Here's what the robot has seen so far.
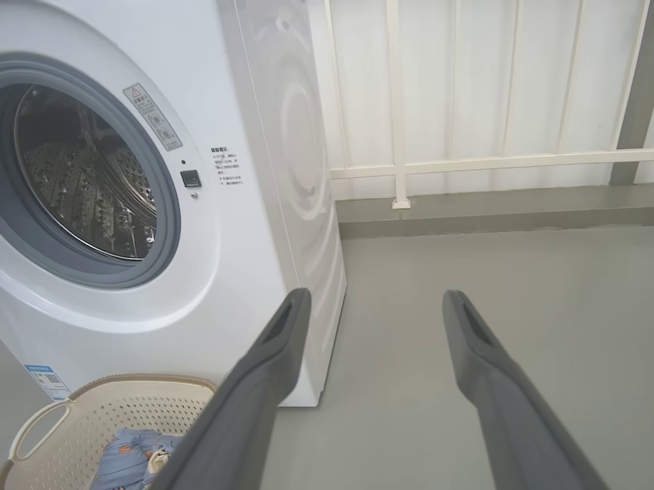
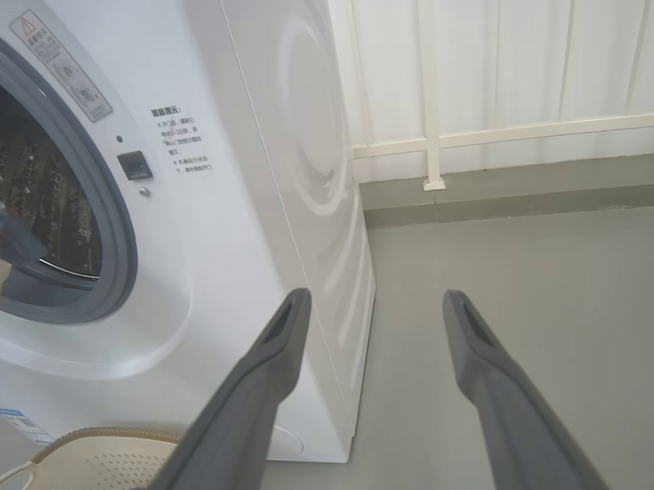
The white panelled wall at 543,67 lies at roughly 93.0 cm from the camera.
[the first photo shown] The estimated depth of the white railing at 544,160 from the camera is 116.4 cm.
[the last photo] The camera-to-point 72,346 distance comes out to 45.1 cm.
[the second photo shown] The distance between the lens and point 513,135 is 100.5 cm.
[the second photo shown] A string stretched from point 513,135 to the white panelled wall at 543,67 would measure 19.6 cm.
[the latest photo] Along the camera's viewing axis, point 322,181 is 45.2 cm out.
